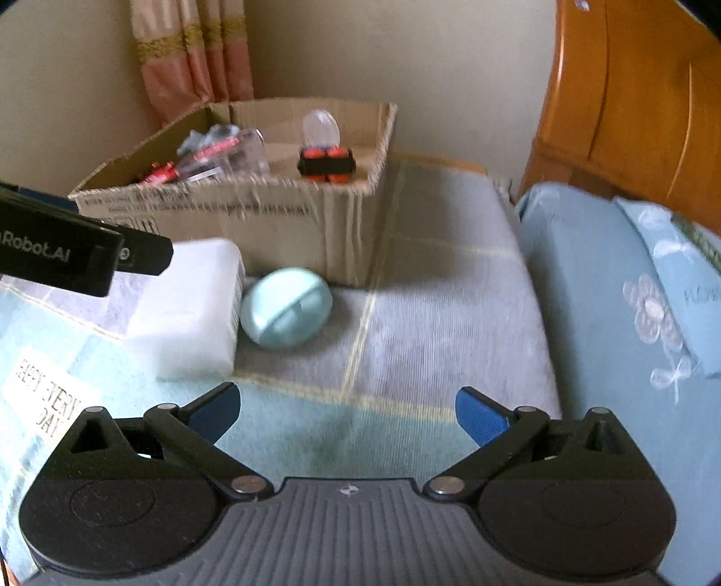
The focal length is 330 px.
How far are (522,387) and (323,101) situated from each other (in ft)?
1.196

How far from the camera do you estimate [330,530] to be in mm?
45

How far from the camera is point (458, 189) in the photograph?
34.1cm

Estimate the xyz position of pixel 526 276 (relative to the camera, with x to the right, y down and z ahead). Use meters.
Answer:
(0.147, -0.026, 0.249)

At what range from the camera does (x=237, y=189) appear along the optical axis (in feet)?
0.598

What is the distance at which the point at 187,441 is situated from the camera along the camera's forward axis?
0.070 meters

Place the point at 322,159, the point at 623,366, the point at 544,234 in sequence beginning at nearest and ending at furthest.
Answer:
the point at 322,159 → the point at 623,366 → the point at 544,234

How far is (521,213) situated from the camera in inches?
25.93

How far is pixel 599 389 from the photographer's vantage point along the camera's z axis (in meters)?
0.293

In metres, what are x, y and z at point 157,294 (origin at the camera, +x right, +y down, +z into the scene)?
(-0.111, -0.008, 0.173)

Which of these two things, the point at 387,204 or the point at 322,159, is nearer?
the point at 322,159

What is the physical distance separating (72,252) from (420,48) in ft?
2.888

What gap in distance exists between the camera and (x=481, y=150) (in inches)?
30.87

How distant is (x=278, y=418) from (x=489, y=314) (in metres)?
0.155

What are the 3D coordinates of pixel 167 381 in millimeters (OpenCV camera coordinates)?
(-109, 44, 180)

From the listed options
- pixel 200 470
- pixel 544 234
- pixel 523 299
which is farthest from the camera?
pixel 544 234

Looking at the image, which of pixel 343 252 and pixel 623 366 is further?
pixel 623 366

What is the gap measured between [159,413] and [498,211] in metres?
0.342

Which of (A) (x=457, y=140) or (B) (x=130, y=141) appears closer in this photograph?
(B) (x=130, y=141)

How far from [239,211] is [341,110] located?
24.4cm

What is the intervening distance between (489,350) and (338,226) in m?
0.122

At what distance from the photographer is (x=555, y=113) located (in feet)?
1.627

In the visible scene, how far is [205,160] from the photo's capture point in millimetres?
239
